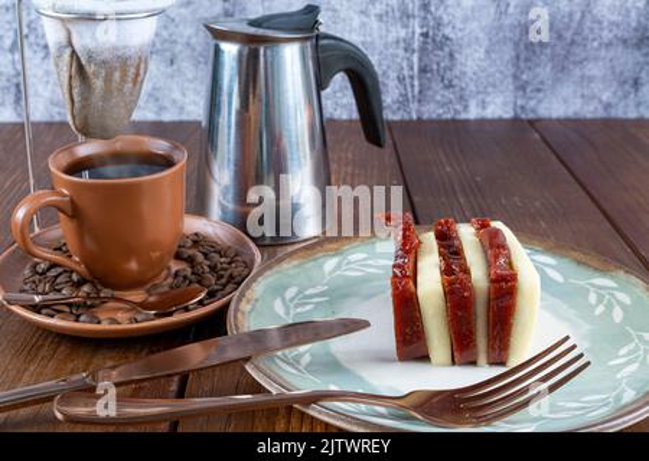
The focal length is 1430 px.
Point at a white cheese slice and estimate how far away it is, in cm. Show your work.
Position in the image: (522, 298)
Edge pixels: (506, 226), (524, 360)
Size in pixels = √((524 - 506)² + (360 - 226)²) = 135 px
Actual size ≈ 5.5 cm
Depth = focal length × actual size / size in pixels = 1430 × 5.5 / 135 = 58.3 cm
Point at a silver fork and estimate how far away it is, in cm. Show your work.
Position in the image: (414, 402)
Edge pixels: (59, 415), (587, 363)
Size in pixels = √((587 - 59)² + (415 - 363)²) = 531 px
Actual size ≈ 20.1 cm
Depth = focal length × actual size / size in pixels = 1430 × 20.1 / 531 = 54.1 cm
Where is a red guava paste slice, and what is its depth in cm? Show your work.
Position in the image: (457, 293)
Edge pixels: (446, 219), (468, 362)
Size in pixels = √((468 - 446)² + (362 - 219)²) = 145 px
Actual size ≈ 5.9 cm
Depth = focal length × actual size / size in pixels = 1430 × 5.9 / 145 = 58.2 cm
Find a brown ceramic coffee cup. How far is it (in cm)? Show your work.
Position in the image: (113, 211)
Edge pixels: (20, 247), (183, 182)
Size in pixels = √((183 - 20)² + (247 - 182)²) = 175 px
Actual size ≈ 7.7 cm
Depth = focal length × actual size / size in pixels = 1430 × 7.7 / 175 = 62.9 cm
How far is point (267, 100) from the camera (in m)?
0.718
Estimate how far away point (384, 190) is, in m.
0.803
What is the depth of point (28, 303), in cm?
60.9
